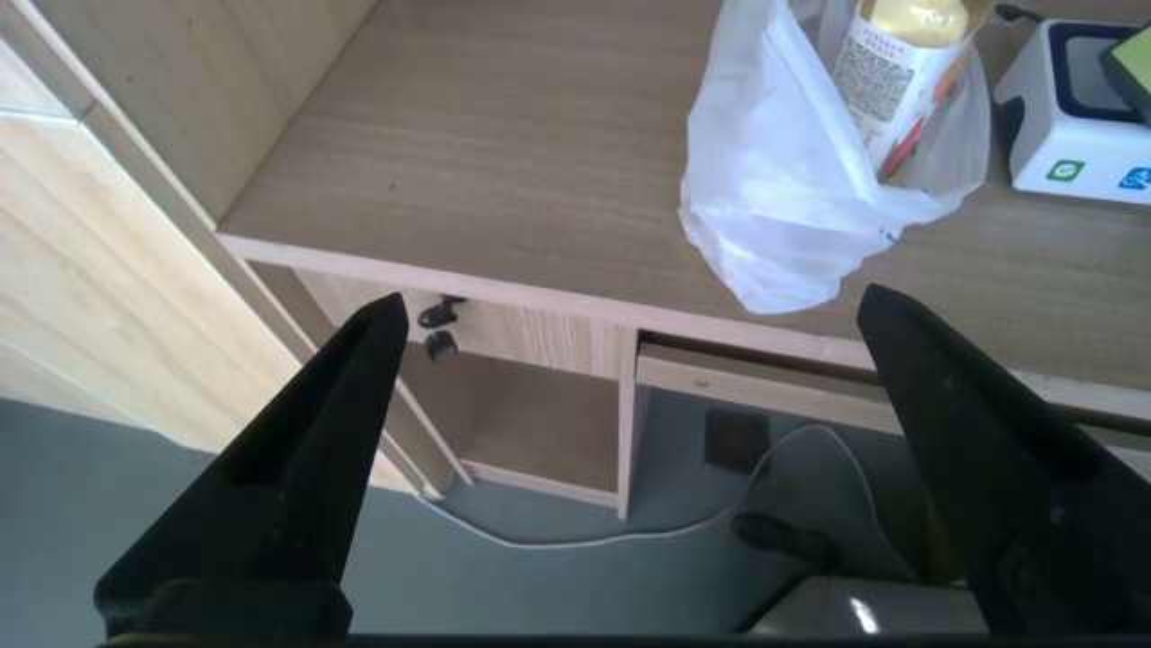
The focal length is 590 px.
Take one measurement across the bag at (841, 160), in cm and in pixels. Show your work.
Real span: about 17.1 cm
Edges: (689, 147), (984, 174)
Span in pixels = sqrt((984 - 689)^2 + (174 - 147)^2) = 296 px
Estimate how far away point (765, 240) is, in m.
0.33
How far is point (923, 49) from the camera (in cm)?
32.9
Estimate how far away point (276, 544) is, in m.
0.08
